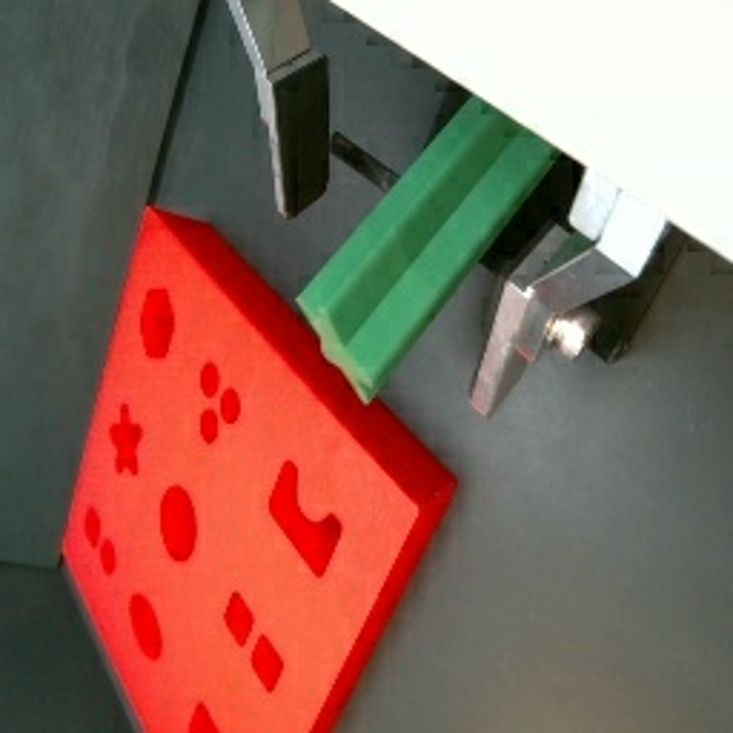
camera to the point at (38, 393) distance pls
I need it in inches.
That's 15.6 in.
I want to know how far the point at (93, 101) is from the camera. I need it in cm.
It's roughly 32.9 cm from the lens.
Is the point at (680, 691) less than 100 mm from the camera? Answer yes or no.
no
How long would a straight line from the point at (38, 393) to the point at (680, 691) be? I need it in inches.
It's about 18.7 in.
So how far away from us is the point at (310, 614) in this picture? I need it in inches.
Looks like 8.7 in.
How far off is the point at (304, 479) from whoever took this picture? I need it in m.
Around 0.222 m.
